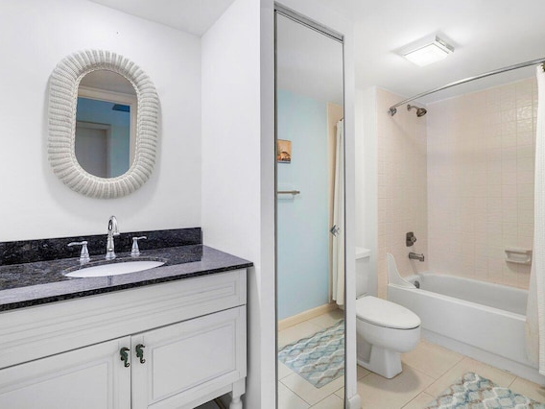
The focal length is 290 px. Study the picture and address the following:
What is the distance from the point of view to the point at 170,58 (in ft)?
6.16

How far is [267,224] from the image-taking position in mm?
1407

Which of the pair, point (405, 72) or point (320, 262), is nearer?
point (320, 262)

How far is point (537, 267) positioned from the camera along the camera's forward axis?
1772mm

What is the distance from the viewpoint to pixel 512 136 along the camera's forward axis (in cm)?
267

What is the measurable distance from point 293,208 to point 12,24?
1.64 m

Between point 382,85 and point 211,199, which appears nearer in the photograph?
point 211,199

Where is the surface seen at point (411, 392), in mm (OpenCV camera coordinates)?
(920, 1242, 1872)

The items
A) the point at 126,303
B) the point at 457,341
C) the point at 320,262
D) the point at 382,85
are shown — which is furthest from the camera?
the point at 382,85

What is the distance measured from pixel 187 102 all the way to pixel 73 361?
4.97 ft

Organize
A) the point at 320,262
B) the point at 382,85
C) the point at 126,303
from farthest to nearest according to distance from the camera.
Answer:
the point at 382,85 > the point at 320,262 > the point at 126,303

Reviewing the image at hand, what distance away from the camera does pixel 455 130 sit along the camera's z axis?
306 centimetres

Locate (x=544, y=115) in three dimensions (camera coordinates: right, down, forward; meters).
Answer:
(1.75, -0.57, 1.78)

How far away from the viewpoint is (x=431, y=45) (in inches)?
77.4

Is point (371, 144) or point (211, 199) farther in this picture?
point (371, 144)

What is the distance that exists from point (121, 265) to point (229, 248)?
57cm

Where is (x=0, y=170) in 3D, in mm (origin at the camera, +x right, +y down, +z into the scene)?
(-1292, -162, 1442)

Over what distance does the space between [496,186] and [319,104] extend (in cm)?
229

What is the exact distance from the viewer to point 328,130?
1.67 metres

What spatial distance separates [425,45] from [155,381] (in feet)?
8.33

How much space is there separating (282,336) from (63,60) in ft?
5.96

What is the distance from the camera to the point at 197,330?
1336 millimetres

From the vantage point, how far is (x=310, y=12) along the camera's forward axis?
61.5 inches
